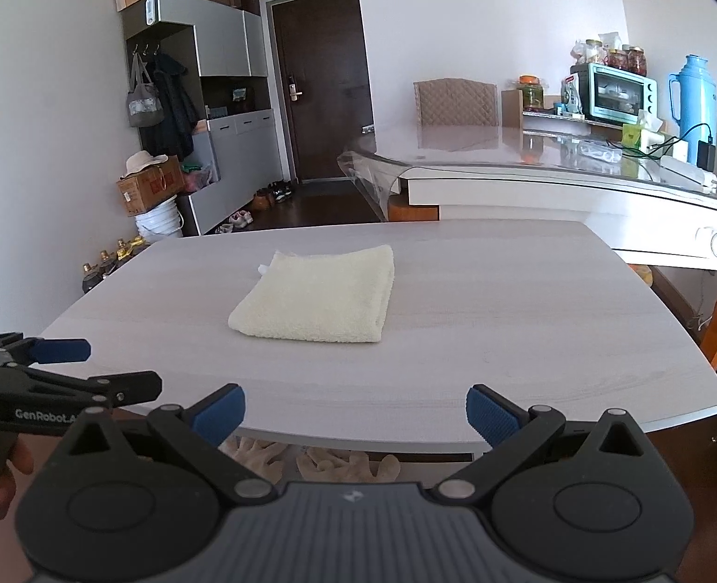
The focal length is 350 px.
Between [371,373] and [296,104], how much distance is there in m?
3.690

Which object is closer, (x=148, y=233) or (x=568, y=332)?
(x=568, y=332)

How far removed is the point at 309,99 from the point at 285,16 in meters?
1.039

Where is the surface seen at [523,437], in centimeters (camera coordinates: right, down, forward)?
(4.0, 3.4, 7.1)

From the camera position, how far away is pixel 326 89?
10.272 ft

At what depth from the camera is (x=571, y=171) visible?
435mm

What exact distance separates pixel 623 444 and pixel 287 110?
383.2cm

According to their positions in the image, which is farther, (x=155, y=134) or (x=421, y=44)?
(x=155, y=134)

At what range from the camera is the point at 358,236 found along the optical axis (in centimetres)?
50.3

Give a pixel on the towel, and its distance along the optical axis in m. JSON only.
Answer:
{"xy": [317, 295], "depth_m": 0.331}

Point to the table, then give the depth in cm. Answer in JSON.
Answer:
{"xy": [515, 327], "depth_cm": 28.0}

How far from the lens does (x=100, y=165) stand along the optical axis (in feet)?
5.267

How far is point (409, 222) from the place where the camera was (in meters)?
0.529

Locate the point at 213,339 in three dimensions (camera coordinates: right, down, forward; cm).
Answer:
(-13.9, 4.5, 31.1)

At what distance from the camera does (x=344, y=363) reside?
0.875 feet

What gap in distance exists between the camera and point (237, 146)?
2607 mm

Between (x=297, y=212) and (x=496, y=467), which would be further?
(x=297, y=212)

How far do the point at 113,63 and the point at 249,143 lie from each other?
1467 mm

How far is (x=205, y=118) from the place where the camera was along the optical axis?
2.187 meters
